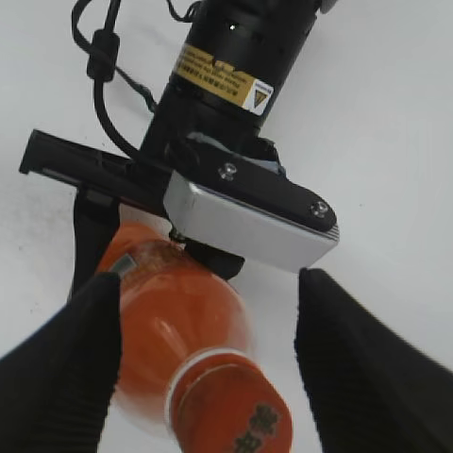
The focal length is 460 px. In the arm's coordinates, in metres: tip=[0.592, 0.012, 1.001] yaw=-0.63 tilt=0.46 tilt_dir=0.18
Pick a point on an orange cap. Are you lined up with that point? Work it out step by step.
Orange cap: at (234, 415)
Spot straight below the gripper: (179, 278)
Offset right in the picture ≈ 0.001 m
Offset up in the picture ≈ -0.023 m
Picture right, in the arm's axes = (cos(yaw), sin(yaw)) = (cos(-0.63), sin(-0.63)) = (0.808, -0.589)
Picture up, in the arm's axes = (-sin(yaw), cos(yaw)) = (0.589, 0.808)
Move = offset right × picture right + offset up × picture up = 0.001 × (0.808, -0.589) + (-0.023) × (0.589, 0.808) = (-0.013, -0.019) m
New position = tip + move = (0.592, 0.012) + (-0.013, -0.019) = (0.579, -0.007) m
Length of the move = √((-0.013)² + (-0.019)²) = 0.023 m
Lined up (within 0.02 m)? 0.023 ≥ 0.02, so no
